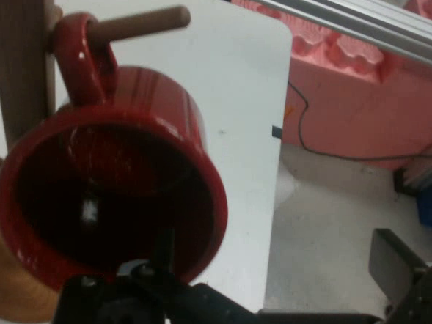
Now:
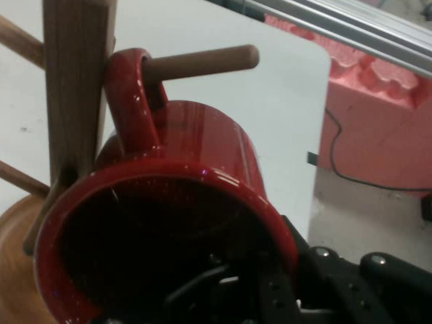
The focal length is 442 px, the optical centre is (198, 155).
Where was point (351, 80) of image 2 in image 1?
[318, 57]
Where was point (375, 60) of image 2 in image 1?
[341, 36]
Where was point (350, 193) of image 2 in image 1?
[323, 169]
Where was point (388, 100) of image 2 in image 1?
[355, 76]
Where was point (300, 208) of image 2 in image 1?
[266, 179]
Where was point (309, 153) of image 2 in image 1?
[273, 127]
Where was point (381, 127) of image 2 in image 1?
[349, 103]
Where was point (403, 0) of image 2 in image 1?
out of view
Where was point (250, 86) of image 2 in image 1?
[215, 64]
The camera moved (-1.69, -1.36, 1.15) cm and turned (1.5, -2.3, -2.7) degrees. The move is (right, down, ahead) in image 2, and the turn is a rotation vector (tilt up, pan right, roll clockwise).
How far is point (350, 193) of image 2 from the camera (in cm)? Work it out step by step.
Same point in image 1: (323, 169)
Lens distortion: small
Without the rotation = (323, 169) rotated by (-1.5, 2.3, 2.7) degrees = (341, 187)
Parallax in x = 341 - 350 = -9 px, too small to triangulate
Depth by eye ≈ 119.1 cm
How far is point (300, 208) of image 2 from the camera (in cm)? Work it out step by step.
Same point in image 1: (266, 179)
Lens distortion: small
Without the rotation = (266, 179) rotated by (-1.5, 2.3, 2.7) degrees = (283, 194)
Parallax in x = 283 - 300 = -17 px
Pixels from centre = 283 - 198 = 85 px
Depth = (focal length * move right - pixels from centre * move ahead) / parallax = (442 * (-1.69) - 85 * 1.15) / (-17) = (-746.98 - 97.75) / (-17) = -844.73 / (-17) = 49.7 cm
